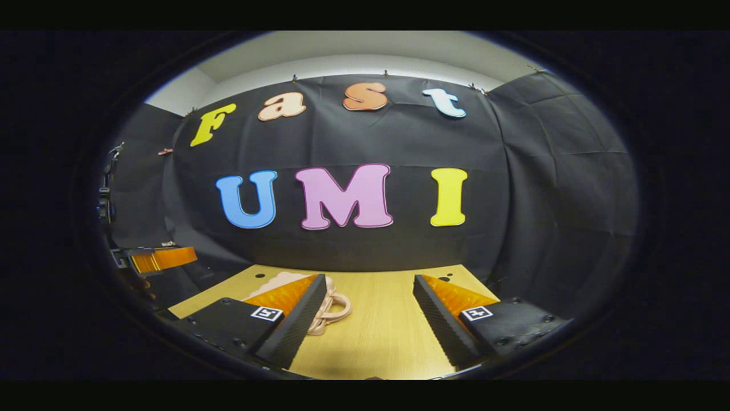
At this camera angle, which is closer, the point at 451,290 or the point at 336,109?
the point at 451,290

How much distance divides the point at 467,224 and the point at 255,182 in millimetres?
958

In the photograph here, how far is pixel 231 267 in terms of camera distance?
2.328 feet

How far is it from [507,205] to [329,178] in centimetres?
87.4

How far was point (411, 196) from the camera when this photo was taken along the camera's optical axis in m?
0.64

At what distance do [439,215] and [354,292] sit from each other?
0.47m

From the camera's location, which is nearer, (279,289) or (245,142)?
(279,289)

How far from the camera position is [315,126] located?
56.7 centimetres

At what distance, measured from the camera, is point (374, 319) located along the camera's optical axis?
0.41 m

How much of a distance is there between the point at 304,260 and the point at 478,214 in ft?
2.69

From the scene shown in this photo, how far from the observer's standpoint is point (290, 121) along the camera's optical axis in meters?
0.56

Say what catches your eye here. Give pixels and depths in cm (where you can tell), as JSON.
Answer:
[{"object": "suitcase handle", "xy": [333, 308]}, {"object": "table", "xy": [376, 331], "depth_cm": 36.0}]

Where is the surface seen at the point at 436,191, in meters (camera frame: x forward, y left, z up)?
(0.632, -0.280, 0.124)

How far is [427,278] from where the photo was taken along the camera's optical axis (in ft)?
0.43

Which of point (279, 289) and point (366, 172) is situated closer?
point (279, 289)

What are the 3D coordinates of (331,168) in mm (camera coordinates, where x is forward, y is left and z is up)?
(609, 127, 213)

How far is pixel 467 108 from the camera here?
20.67 inches

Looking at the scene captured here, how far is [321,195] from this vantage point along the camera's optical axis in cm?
62.9
